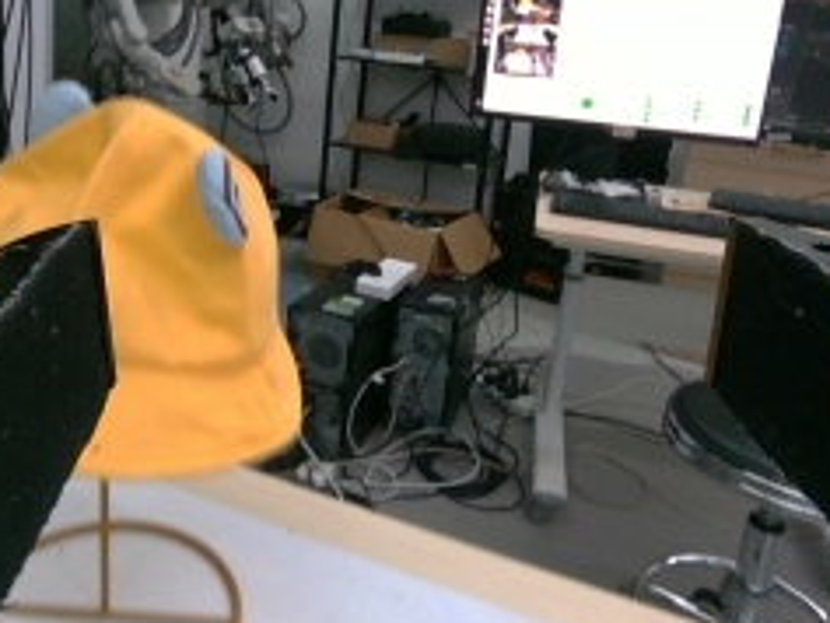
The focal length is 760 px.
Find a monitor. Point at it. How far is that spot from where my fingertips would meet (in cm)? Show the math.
Where the fingertips would meet: at (389, 263), depth ≈ 11.2 cm
Monitor: at (625, 43), depth ≈ 160.7 cm
Ahead = object depth - fingertip depth = 160.7 - 11.2 = 149.5 cm
Right of the fingertips ≈ 61.8 cm
Down from the fingertips ≈ -37.8 cm
Straight-line distance = √(ahead² + right² + down²) = √(149.5² + 61.8² + (-37.8)²) = 166.1 cm
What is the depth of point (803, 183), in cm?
215.5
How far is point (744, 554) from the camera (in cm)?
112.7
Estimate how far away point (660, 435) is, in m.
1.98
